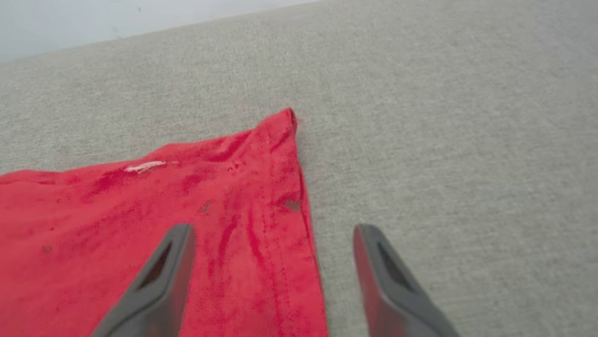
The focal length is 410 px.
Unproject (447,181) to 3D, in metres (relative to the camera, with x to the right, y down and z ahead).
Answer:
(0.067, 0.006, 0.188)

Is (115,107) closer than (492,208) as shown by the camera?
No

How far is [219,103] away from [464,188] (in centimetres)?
14.6

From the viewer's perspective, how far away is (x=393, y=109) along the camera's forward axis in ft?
0.75

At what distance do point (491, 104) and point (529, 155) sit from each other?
0.04m

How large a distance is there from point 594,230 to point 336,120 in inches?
4.94

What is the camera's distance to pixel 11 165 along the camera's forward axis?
8.78 inches

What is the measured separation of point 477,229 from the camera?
16.9cm

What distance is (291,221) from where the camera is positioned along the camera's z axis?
6.75 inches

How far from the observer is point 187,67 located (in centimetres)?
29.3

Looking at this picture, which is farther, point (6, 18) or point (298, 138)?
point (6, 18)

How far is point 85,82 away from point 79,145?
3.29 inches

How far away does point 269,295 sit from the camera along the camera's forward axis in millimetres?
148

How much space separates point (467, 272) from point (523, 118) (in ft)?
0.34

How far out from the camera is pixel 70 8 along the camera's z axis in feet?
1.63

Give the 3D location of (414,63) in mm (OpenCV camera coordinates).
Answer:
(71, -65, 265)

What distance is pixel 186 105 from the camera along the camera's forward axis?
0.25 meters

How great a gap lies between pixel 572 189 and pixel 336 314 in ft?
0.39

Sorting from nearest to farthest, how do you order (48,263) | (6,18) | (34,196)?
(48,263) < (34,196) < (6,18)

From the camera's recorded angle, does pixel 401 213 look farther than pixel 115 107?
No

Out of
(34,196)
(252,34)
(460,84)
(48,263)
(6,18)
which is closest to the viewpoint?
(48,263)

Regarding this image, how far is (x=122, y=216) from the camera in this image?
0.18 meters

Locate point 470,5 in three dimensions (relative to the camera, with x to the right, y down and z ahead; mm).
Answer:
(129, -123, 329)
